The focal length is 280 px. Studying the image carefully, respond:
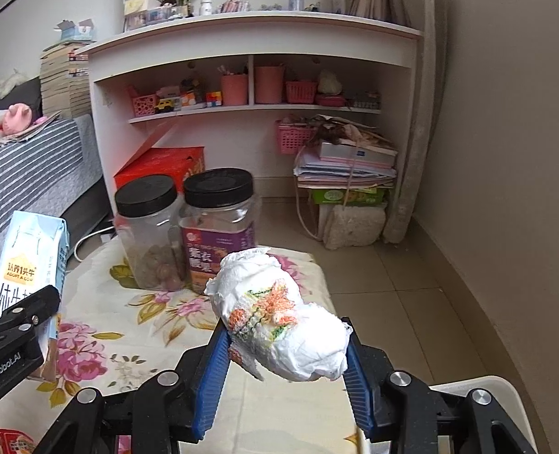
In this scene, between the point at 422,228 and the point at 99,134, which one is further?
the point at 422,228

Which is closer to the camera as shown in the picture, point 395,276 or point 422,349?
point 422,349

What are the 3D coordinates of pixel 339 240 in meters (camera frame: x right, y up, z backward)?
(0.200, -0.043, -0.919)

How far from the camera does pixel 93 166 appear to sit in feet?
3.203

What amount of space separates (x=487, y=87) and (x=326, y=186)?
0.580 m

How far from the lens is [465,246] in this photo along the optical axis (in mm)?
673

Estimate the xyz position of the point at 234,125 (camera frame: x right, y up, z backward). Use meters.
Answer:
(-0.192, 0.438, -1.150)

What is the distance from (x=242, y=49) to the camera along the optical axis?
25.45 inches

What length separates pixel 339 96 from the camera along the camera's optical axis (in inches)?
35.98

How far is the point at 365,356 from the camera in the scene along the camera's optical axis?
85mm

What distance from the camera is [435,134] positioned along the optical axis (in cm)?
80.8

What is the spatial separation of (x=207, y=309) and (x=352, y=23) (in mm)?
744

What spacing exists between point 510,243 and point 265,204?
967 mm

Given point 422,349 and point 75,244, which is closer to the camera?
point 422,349

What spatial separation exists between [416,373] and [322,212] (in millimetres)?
577

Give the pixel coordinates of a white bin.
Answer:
[497,397]

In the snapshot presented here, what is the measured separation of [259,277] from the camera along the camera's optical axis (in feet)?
0.356

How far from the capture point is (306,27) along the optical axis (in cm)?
61.7
